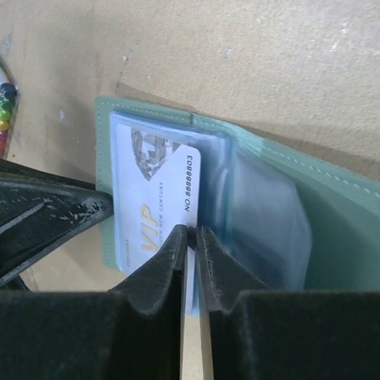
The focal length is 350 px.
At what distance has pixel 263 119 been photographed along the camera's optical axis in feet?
0.417

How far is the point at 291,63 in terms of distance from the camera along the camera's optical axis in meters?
0.115

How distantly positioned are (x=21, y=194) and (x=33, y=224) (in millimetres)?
17

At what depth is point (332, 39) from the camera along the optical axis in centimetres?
10.4

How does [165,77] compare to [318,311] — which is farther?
[165,77]

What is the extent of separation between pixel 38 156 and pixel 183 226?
177 mm

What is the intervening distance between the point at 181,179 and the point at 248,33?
6.0 cm

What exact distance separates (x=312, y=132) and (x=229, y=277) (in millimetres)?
59

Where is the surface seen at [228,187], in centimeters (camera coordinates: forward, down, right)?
(13.6, -0.1, 1.5)

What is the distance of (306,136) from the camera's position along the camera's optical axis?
0.117 m

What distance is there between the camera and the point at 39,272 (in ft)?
1.115

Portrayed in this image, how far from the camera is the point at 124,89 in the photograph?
178 mm

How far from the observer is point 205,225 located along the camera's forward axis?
0.468 ft

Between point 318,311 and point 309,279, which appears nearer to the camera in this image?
point 318,311

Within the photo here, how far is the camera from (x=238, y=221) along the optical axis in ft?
0.448

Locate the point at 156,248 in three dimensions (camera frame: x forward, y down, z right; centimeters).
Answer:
(16.2, 2.7, -1.6)

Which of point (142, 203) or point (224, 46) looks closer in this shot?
point (224, 46)
